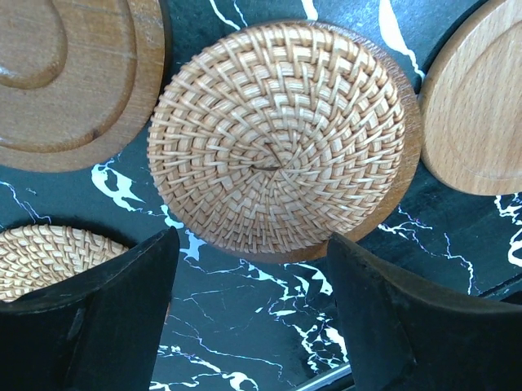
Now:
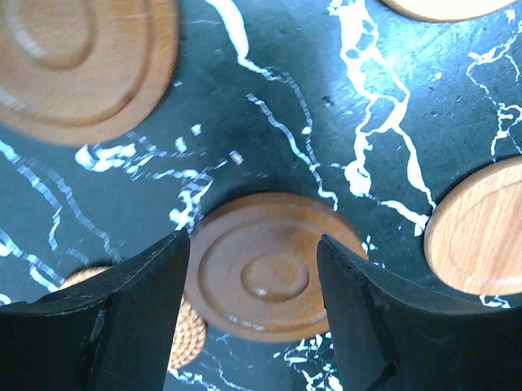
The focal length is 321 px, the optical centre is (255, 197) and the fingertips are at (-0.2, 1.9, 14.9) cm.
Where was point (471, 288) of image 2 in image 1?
[481, 188]
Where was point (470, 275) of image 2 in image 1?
[479, 170]
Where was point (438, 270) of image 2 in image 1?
[437, 167]
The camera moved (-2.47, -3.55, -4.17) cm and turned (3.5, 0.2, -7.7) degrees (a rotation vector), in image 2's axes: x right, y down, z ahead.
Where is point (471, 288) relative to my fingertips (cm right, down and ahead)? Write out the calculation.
Same point in image 1: (481, 188)
Lens distortion: small
Without the rotation = (481, 188) rotated by (-3.5, -0.2, 7.7) degrees = (478, 238)
Shift in y = 238 - 288 = -50 px
Pixels from centre = 238 - 197 = 41 px
Depth = (focal length * move down - pixels from centre * move ahead) / shift = (321 * (-3.55) - 41 * (-4.17)) / (-50) = (-1139.55 - (-170.97)) / (-50) = -968.58 / (-50) = 19.4 cm
Right of the camera ≈ 13.3 cm
Down from the camera ≈ 5.6 cm
From the fingertips = (right, down, depth) - fingertips = (13.3, 5.6, 19.4) - (-0.2, 1.9, 14.9) = (13.5, 3.7, 4.5) cm
Between the fingers? no
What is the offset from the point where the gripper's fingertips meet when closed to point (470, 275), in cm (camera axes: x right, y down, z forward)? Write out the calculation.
Same point in image 1: (479, 170)
Lens distortion: small
Without the rotation = (479, 170) rotated by (-3.5, -0.2, 7.7) degrees = (478, 220)
Shift in y = 220 - 275 = -55 px
Pixels from centre = 220 - 197 = 23 px
Depth = (focal length * move down - pixels from centre * move ahead) / shift = (321 * (-3.55) - 23 * (-4.17)) / (-55) = (-1139.55 - (-95.91)) / (-55) = -1043.64 / (-55) = 19.0 cm
Right of the camera ≈ 13.0 cm
Down from the camera ≈ 4.7 cm
From the fingertips = (right, down, depth) - fingertips = (13.0, 4.7, 19.0) - (-0.2, 1.9, 14.9) = (13.2, 2.8, 4.1) cm
Between the fingers? no
